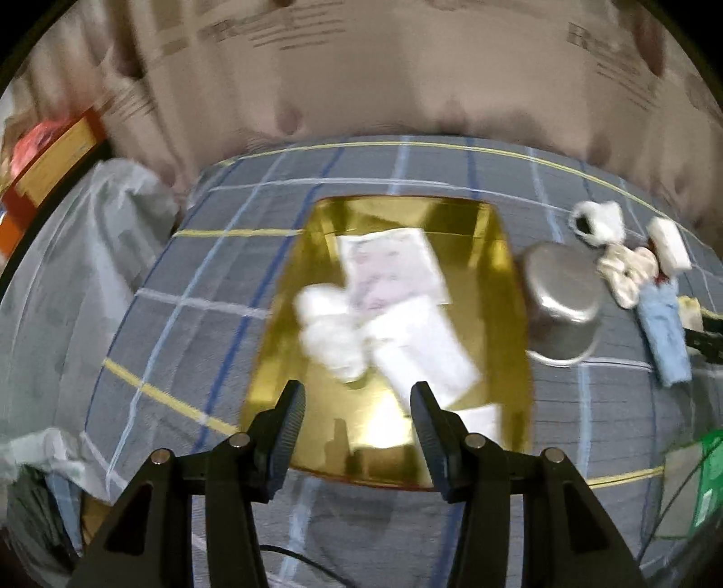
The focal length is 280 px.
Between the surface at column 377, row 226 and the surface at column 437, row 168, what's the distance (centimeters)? 15.9
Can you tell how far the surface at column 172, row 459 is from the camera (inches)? 2.5
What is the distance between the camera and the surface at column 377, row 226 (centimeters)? 27.8
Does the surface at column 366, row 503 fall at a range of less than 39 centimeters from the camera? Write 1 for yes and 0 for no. 1
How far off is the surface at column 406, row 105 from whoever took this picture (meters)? 0.341
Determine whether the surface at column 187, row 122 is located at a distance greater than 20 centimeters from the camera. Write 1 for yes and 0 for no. 1
